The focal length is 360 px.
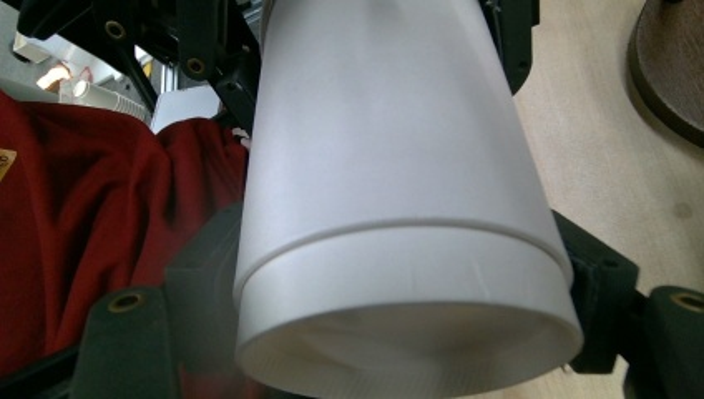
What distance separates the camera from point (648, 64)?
0.495 feet

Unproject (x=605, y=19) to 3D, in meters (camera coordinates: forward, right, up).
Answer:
(0.173, 0.123, 0.087)

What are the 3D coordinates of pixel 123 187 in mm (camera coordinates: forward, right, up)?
(296, -188, 10)

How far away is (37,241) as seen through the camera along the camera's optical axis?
0.243 m

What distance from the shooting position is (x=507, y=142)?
0.216 feet

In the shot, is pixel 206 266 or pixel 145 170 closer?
pixel 206 266

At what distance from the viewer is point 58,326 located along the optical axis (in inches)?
8.98

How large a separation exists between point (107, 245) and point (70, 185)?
0.069 metres

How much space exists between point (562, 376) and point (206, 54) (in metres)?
0.173

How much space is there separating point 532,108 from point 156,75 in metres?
1.593

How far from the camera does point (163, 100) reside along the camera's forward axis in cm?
118.4

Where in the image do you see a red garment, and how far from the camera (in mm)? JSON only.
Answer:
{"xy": [85, 190], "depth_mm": 280}

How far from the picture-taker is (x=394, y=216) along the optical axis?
5.2 centimetres

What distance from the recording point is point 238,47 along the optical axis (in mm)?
107

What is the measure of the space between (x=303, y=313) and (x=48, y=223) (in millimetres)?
279

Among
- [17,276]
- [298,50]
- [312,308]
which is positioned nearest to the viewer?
[312,308]

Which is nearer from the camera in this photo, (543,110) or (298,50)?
(298,50)

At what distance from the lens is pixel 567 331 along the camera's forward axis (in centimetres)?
5.9
